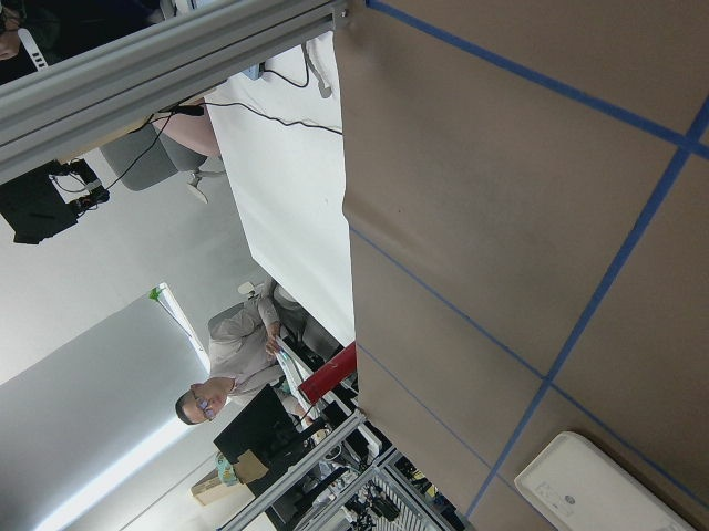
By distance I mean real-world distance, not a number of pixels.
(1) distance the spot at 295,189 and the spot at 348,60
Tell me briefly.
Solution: Around 62.7 cm.
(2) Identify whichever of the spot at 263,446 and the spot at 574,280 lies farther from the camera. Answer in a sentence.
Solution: The spot at 263,446 is farther.
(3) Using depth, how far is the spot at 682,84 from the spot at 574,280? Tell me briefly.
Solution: Straight line: 23.8 cm.
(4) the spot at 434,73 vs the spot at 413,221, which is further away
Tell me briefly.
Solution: Farther: the spot at 413,221
